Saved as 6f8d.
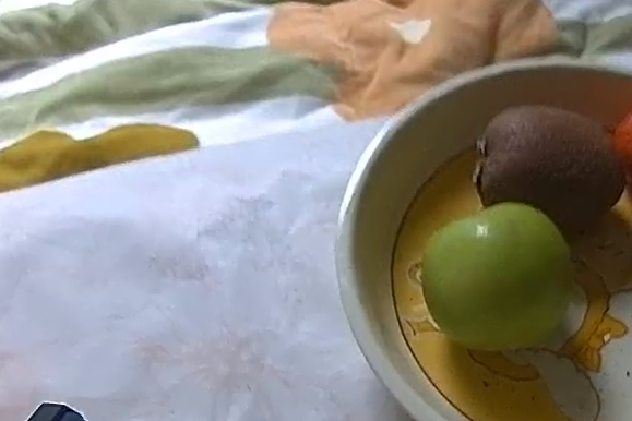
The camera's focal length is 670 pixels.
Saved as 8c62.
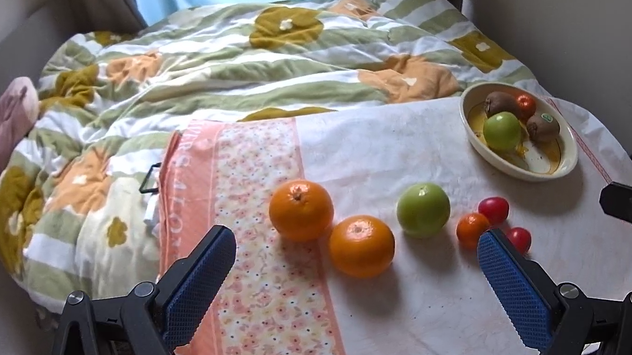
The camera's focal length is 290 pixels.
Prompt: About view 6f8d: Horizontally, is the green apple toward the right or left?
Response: right

